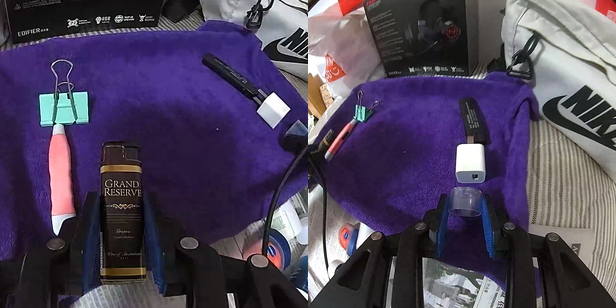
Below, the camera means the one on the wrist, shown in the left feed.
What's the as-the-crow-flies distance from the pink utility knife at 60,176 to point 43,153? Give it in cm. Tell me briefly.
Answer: Measured in 3D, the distance from the pink utility knife at 60,176 to point 43,153 is 3.2 cm.
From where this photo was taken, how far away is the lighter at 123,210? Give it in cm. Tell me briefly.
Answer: The lighter at 123,210 sits 11.6 cm from the camera.
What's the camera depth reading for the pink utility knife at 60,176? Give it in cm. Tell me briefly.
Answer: The pink utility knife at 60,176 is at a depth of 15.2 cm.
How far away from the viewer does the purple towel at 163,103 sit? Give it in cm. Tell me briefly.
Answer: The range from the camera to the purple towel at 163,103 is 22.4 cm.
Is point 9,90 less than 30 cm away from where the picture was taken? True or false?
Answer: True
